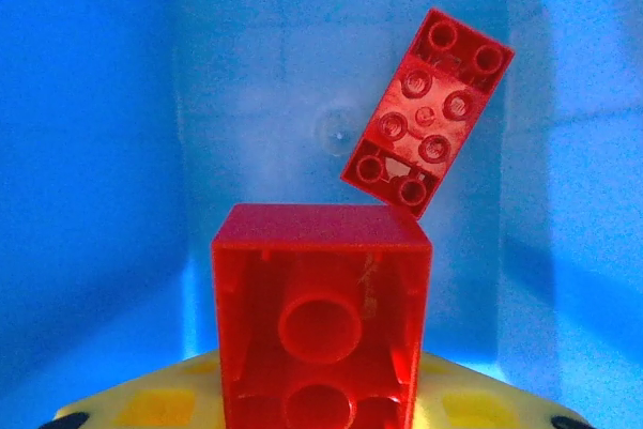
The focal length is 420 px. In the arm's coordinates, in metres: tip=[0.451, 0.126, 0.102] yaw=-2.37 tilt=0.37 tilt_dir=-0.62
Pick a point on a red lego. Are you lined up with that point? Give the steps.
Red lego: pixel (320, 336)
Going straight down, the gripper lands at: (318, 368)
Gap right in the image: about 0.001 m
Gap up in the image: about 0.018 m
Image right, in the arm's axes = (cos(yaw), sin(yaw)) = (cos(-2.37), sin(-2.37)) = (-0.717, -0.697)
Image up, in the arm's axes = (-sin(yaw), cos(yaw)) = (0.697, -0.717)
Move = gap right * image right + gap up * image up = 0.001 * (-0.717, -0.697) + 0.018 * (0.697, -0.717) = (0.012, -0.014) m
Target = tip + move = (0.451, 0.126) + (0.012, -0.014) = (0.463, 0.112) m
Length of the move = sqrt(0.012^2 + (-0.014)^2) = 0.018 m
Lined up (within 0.02 m)? 0.018 < 0.02, so yes
